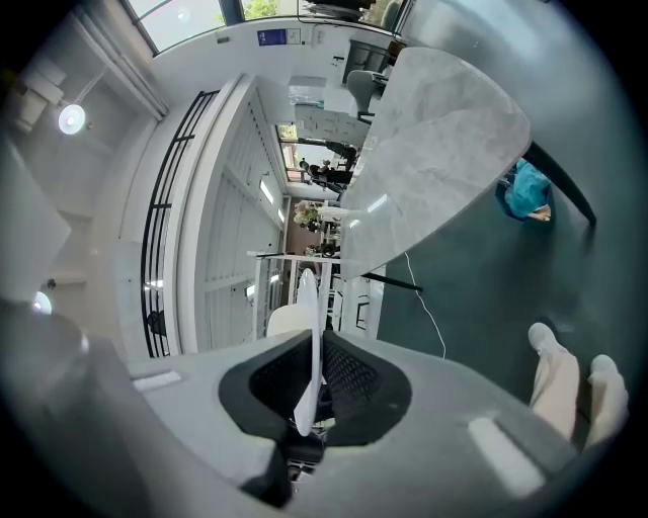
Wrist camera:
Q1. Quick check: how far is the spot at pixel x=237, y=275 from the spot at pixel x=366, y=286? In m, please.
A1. Approx. 2.87 m.

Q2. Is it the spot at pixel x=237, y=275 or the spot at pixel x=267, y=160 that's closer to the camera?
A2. The spot at pixel x=237, y=275.

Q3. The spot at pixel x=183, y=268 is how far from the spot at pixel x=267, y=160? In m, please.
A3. Approx. 4.27 m.

